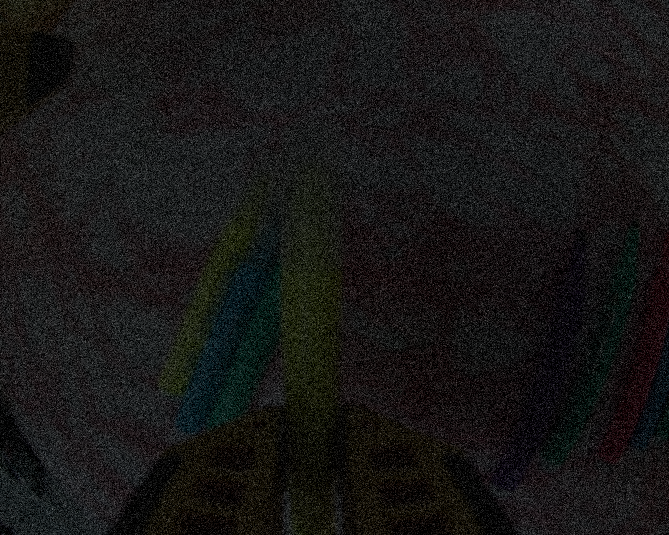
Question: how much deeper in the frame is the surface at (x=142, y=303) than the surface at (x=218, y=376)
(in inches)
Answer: 1.2 inches

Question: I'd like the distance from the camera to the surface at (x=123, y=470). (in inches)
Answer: 6.8 inches

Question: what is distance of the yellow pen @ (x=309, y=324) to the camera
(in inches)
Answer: 3.1 inches

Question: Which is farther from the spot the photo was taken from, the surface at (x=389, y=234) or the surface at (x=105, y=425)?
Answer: The surface at (x=105, y=425)

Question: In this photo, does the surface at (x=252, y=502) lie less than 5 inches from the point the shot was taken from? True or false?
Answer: True

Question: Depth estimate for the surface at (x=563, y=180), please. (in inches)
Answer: 5.0 inches

